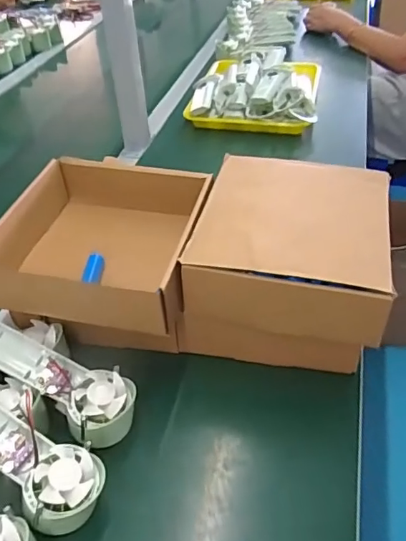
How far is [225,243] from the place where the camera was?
477 millimetres

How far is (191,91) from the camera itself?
1043 mm

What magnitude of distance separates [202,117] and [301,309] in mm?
622

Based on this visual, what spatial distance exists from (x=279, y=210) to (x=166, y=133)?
531mm

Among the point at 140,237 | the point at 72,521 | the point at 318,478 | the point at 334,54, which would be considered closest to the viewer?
the point at 72,521

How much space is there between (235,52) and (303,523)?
1.06 metres

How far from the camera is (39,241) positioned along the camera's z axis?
588mm

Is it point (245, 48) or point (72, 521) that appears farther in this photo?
point (245, 48)

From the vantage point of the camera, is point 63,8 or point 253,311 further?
point 63,8

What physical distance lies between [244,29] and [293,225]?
3.363 ft

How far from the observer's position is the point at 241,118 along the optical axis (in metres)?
0.96

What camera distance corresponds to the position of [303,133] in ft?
3.10

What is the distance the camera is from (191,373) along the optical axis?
1.841 ft

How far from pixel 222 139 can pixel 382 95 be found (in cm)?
77.3

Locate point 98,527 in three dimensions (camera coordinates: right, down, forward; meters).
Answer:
(-0.088, 0.217, 0.430)

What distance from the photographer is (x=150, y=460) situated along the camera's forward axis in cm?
48.1

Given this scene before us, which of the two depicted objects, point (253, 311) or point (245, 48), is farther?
point (245, 48)

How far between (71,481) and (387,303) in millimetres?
298

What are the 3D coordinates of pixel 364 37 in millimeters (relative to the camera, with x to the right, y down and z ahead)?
(413, -597, 1268)

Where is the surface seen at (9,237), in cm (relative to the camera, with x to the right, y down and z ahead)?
(-20.7, -3.5, 53.5)

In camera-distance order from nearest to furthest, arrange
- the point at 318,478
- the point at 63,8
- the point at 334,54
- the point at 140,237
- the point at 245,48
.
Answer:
the point at 318,478
the point at 140,237
the point at 245,48
the point at 334,54
the point at 63,8

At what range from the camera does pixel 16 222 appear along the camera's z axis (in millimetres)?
543

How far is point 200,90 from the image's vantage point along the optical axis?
1.01 metres
